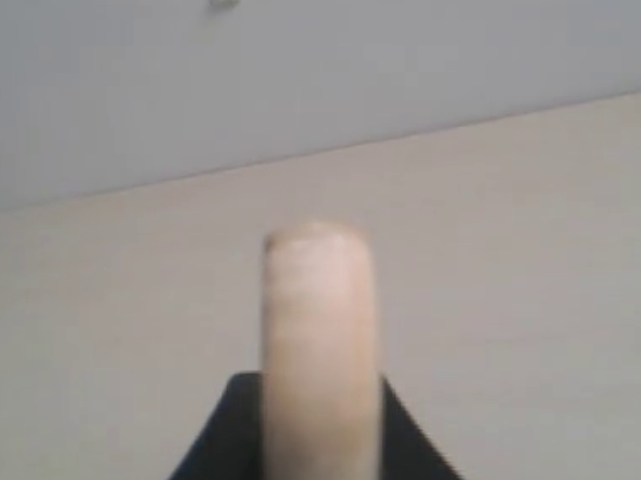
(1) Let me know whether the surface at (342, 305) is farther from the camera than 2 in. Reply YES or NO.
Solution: YES.
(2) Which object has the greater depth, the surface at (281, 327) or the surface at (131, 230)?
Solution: The surface at (131, 230).
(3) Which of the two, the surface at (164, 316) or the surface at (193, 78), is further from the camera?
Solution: The surface at (193, 78).
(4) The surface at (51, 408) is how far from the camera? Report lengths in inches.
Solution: 17.8 in.
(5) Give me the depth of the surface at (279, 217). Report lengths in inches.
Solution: 20.9 in.
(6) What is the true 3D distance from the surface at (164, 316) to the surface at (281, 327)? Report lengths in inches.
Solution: 16.3 in.
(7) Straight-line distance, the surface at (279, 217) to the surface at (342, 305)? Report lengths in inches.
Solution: 17.7 in.
